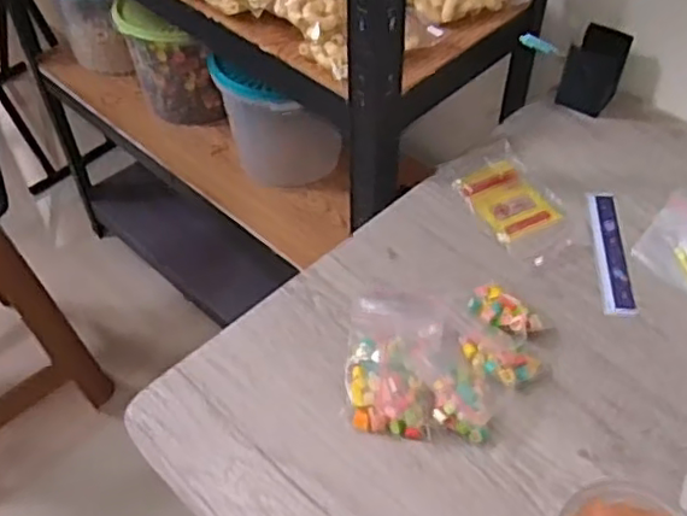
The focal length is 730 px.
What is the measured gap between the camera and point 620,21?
0.86m

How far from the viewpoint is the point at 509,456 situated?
58.8cm

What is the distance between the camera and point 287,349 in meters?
0.66

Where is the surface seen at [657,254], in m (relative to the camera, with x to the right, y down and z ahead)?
(0.312, -0.003, 0.721)

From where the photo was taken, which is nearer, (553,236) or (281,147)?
(553,236)

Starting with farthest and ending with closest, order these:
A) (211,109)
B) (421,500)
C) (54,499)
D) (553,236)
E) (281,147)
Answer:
(54,499)
(211,109)
(281,147)
(553,236)
(421,500)

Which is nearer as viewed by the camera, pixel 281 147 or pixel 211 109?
pixel 281 147

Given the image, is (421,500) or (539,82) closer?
(421,500)

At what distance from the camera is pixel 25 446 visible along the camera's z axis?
144.8cm

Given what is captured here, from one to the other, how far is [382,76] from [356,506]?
1.312 ft

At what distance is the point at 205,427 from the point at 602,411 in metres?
0.33

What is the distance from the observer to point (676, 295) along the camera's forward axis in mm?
691

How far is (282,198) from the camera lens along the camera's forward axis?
46.84 inches

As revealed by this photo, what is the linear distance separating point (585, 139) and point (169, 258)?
109.1 cm

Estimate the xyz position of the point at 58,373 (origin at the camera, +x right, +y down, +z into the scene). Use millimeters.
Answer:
(-551, 222, 1404)

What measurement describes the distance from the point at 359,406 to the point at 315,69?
378 mm

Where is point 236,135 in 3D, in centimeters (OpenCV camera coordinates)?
(-17.2, -19.7, 117.2)

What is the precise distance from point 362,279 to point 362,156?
0.14 m

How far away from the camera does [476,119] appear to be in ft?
3.86

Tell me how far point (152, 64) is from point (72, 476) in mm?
880

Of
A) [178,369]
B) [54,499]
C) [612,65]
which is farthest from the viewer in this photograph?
[54,499]

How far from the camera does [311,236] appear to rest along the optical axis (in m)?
1.10

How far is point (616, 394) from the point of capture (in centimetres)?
62.6
